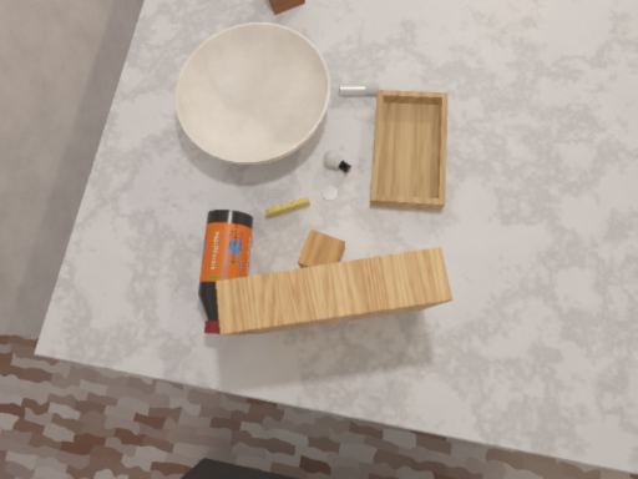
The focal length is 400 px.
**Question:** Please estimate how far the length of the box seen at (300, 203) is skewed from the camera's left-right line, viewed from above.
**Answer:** roughly 16°

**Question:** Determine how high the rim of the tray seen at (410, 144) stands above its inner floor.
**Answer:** roughly 16 mm

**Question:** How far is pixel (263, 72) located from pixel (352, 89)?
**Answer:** roughly 119 mm

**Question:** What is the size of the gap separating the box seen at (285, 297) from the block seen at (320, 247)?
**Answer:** roughly 4 mm

